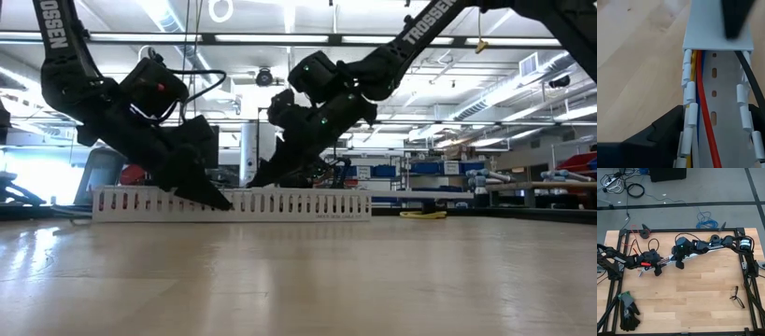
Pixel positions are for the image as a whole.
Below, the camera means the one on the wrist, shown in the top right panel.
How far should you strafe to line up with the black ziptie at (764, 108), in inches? 1.0 inches right.
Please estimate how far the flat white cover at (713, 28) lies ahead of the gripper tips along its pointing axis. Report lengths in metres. 0.040 metres.
